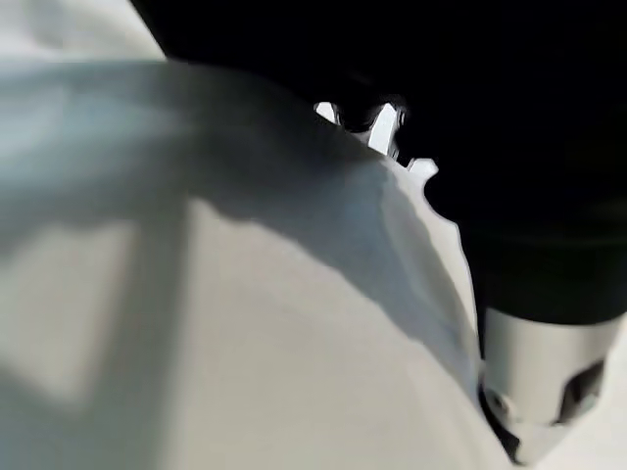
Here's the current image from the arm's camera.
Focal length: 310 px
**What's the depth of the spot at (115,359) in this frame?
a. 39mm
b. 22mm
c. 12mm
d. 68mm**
d. 68mm

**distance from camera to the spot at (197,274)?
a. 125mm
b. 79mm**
b. 79mm

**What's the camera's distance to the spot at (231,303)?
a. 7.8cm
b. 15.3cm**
a. 7.8cm

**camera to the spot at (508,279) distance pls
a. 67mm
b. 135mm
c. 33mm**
a. 67mm

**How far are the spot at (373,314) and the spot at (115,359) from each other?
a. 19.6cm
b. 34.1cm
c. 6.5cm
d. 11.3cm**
c. 6.5cm

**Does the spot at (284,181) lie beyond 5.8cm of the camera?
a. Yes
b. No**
a. Yes

